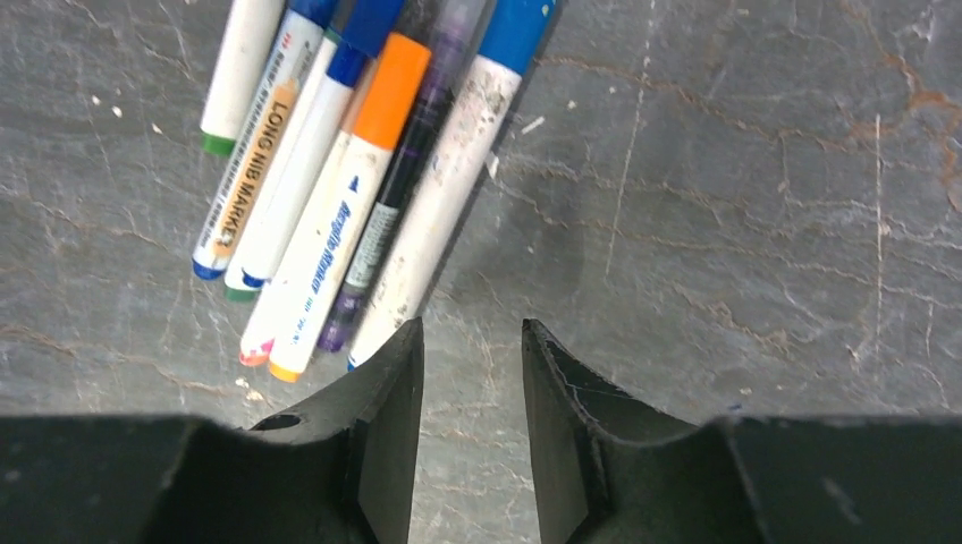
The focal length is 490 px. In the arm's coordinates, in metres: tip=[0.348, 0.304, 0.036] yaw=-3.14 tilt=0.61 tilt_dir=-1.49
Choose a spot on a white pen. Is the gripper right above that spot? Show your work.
White pen: pixel (228, 125)
Spot straight below the gripper: (477, 302)
Error right in the image ≈ -0.076 m
Error up in the image ≈ 0.059 m
Image right, in the arm's axes = (cos(yaw), sin(yaw)) = (cos(-3.14), sin(-3.14)) = (-1.000, -0.002)
Image up, in the arm's axes = (-sin(yaw), cos(yaw)) = (0.002, -1.000)
Move = error right × image right + error up × image up = -0.076 × (-1.000, -0.002) + 0.059 × (0.002, -1.000) = (0.076, -0.059) m
New position = tip + move = (0.348, 0.304) + (0.076, -0.059) = (0.424, 0.245) m
Distance to move = √(0.076² + (-0.059)²) = 0.096 m
Lined up (within 0.02 m)? 0.096 ≥ 0.02, so no
